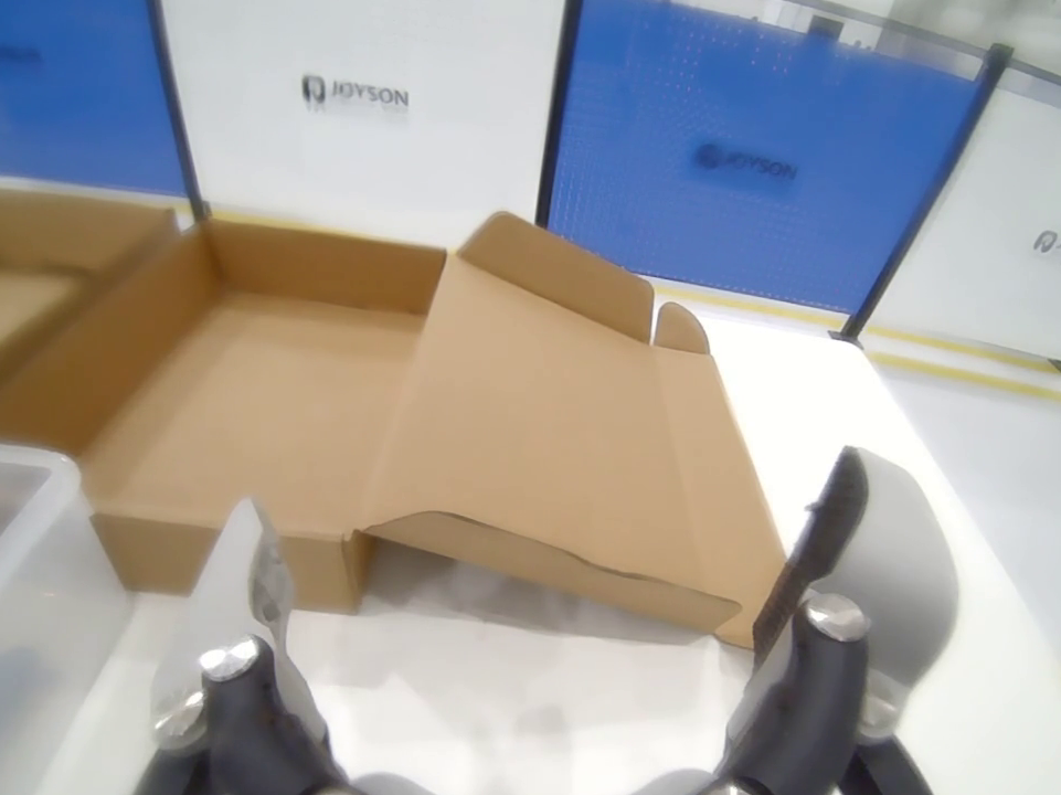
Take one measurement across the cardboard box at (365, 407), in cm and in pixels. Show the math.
Actual size ≈ 49.1 cm
Edges: (12, 378), (740, 439)
Size in the image = sqrt((740 - 12)^2 + (439 - 378)^2) = 731 px
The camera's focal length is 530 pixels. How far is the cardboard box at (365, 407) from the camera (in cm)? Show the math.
Distance from the camera = focal length * actual size / size in the image = 530 * 49.1 / 731 = 35.6 cm
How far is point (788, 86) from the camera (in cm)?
184.0
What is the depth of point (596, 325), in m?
0.492
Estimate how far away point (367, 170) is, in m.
2.147
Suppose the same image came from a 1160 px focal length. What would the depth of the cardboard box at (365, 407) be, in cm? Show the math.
Distance from the camera = focal length * actual size / size in the image = 1160 * 49.1 / 731 = 77.9 cm
